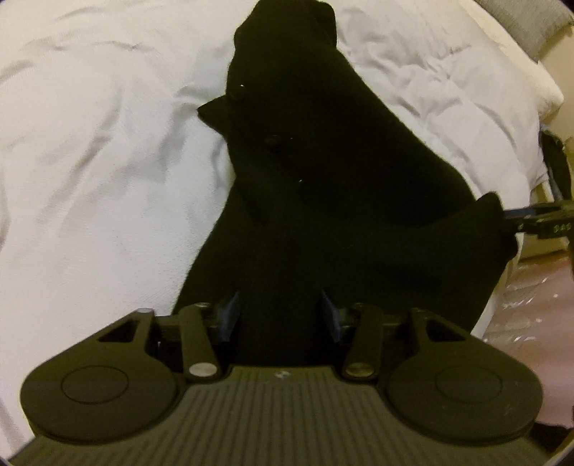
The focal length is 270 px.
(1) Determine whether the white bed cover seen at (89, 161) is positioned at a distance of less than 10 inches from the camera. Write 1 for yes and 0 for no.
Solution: 1
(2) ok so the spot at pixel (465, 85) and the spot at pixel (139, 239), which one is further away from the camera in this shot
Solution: The spot at pixel (465, 85) is deeper.
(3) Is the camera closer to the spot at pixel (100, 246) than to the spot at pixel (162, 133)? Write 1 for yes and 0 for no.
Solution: 1
